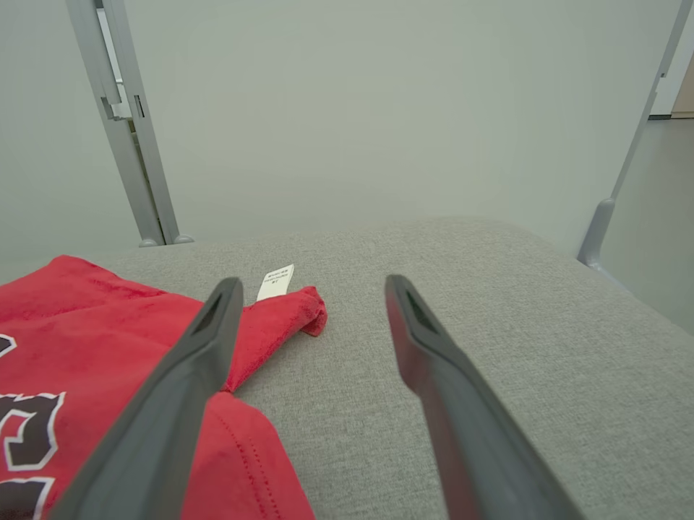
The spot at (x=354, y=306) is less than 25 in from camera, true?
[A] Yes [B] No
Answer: A
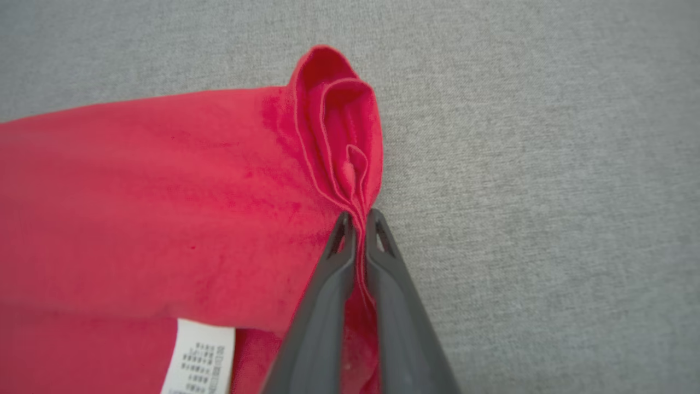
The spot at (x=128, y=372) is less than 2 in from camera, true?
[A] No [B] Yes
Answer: A
